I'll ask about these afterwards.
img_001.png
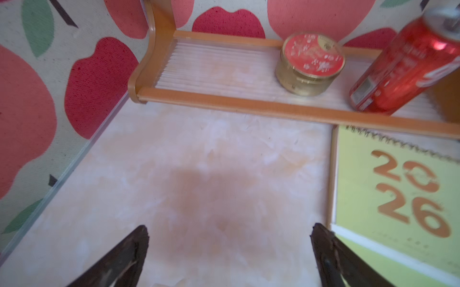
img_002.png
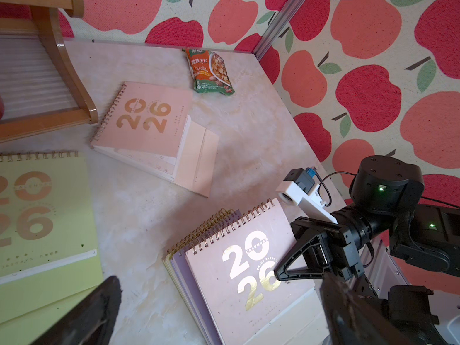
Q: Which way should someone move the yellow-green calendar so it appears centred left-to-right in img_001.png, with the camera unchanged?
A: Left.
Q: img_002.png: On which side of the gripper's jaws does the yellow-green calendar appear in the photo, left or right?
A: Left.
